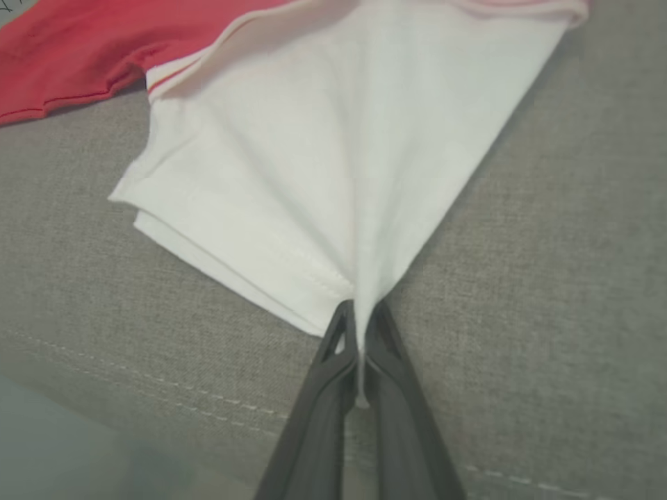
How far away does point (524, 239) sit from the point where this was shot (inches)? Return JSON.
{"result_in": 3.2}
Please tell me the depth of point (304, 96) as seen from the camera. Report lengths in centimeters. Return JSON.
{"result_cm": 11.3}
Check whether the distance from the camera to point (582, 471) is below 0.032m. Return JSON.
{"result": false}
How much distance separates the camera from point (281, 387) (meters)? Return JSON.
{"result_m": 0.096}
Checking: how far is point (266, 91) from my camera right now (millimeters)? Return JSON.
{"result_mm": 119}
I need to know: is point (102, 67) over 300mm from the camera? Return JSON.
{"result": false}
